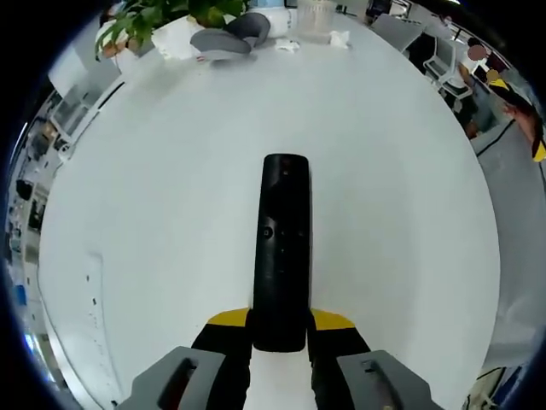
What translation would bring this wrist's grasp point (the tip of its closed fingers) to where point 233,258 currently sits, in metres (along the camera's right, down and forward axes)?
(-0.036, -0.018, 0.012)

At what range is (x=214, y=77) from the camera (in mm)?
212

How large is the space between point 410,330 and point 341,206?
0.14 meters

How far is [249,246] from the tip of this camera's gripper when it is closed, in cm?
3.9

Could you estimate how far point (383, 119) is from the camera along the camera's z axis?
17.9 cm

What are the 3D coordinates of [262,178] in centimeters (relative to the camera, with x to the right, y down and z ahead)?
(-1.6, -3.1, 14.1)

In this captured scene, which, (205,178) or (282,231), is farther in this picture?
(205,178)

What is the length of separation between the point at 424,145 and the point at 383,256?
167mm

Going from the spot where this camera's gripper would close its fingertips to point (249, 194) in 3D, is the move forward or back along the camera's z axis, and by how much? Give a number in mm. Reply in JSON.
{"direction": "forward", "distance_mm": 26}

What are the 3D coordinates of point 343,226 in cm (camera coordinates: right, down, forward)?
(5.0, 0.8, 14.1)

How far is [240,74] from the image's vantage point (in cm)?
20.9

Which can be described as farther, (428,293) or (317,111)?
(317,111)

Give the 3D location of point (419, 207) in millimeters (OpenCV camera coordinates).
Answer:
(140, -10, 145)

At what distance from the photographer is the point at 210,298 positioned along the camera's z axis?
0.416ft

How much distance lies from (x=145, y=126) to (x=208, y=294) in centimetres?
25.3

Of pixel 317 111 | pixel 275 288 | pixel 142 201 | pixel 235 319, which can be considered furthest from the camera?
pixel 317 111

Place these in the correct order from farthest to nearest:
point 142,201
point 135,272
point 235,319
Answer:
point 142,201 → point 135,272 → point 235,319

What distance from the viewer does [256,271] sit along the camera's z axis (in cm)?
11.8

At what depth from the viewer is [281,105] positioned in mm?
182

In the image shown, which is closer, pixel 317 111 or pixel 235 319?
pixel 235 319

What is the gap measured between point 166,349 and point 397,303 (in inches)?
8.55

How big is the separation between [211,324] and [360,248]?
0.395 ft

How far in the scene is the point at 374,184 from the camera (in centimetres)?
15.2

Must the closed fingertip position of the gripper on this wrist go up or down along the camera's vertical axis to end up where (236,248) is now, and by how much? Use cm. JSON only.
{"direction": "up", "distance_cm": 2.6}

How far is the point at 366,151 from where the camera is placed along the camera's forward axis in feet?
0.53

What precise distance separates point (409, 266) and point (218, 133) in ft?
0.76

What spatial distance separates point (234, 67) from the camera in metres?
0.22
